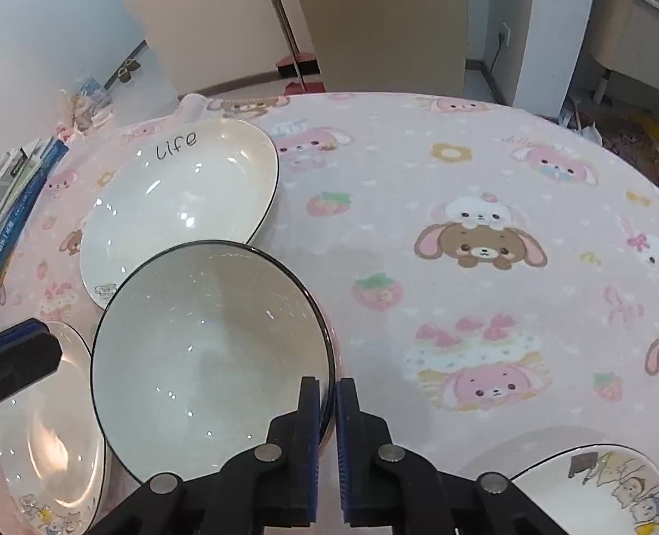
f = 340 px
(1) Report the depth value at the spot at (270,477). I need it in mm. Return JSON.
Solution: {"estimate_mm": 66}
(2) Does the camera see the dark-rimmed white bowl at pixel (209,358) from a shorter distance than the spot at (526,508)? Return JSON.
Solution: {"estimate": false}
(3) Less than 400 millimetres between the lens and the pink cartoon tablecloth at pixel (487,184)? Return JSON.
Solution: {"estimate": true}
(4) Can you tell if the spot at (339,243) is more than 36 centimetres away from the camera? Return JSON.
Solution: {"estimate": false}
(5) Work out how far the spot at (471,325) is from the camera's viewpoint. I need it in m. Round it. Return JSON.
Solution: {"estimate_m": 0.20}
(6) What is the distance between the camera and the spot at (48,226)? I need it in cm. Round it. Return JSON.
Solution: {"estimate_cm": 34}
